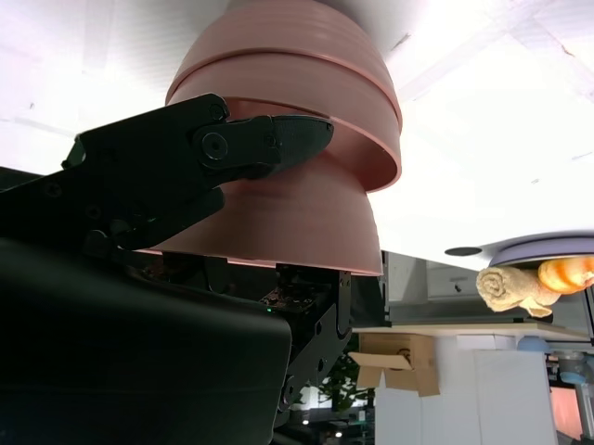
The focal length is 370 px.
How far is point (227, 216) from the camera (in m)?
0.125
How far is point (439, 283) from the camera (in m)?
1.787
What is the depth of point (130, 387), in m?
0.067
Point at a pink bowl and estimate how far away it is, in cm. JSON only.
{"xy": [256, 82], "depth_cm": 12.4}
